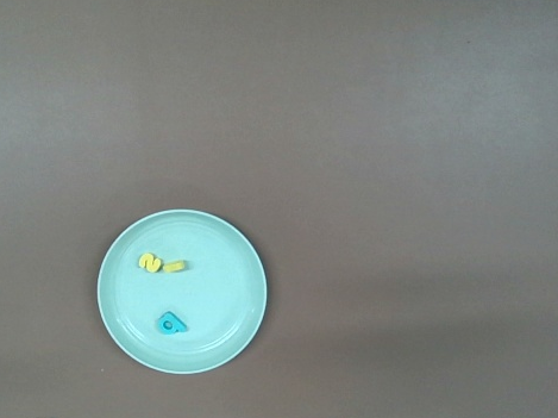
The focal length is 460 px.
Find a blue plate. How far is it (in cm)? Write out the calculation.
Location: (218, 295)
Edge pixels: (98, 291), (265, 291)
Size in pixels = 265 - 98 = 167 px
Real size ≈ 19.7 cm
Distance from the camera = focal length * real size / size in pixels = 460 * 19.7 / 167 = 54.3 cm
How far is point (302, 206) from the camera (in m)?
0.549
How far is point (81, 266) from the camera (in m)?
0.559
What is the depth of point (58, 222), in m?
0.549
